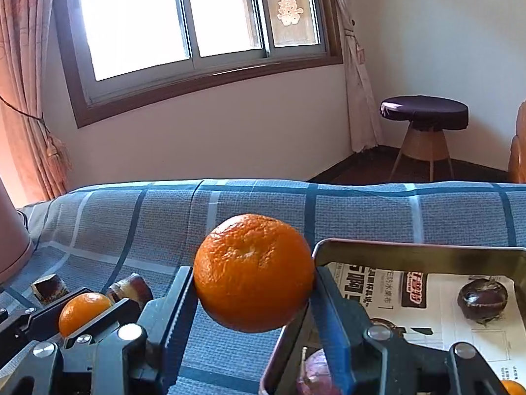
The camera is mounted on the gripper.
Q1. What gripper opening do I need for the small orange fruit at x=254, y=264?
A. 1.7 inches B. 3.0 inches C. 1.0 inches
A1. A

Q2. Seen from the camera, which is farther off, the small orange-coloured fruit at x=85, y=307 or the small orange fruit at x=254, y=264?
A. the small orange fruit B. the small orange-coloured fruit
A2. B

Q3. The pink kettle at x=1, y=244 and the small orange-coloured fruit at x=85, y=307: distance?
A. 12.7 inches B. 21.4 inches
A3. A

